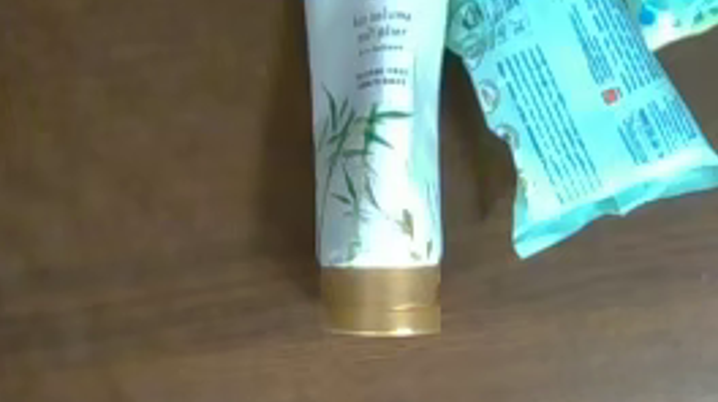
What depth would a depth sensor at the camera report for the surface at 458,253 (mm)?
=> 375 millimeters
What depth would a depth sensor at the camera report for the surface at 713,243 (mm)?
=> 376 millimeters
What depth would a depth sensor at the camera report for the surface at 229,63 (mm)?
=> 369 millimeters
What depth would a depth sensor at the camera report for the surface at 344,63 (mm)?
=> 333 millimeters
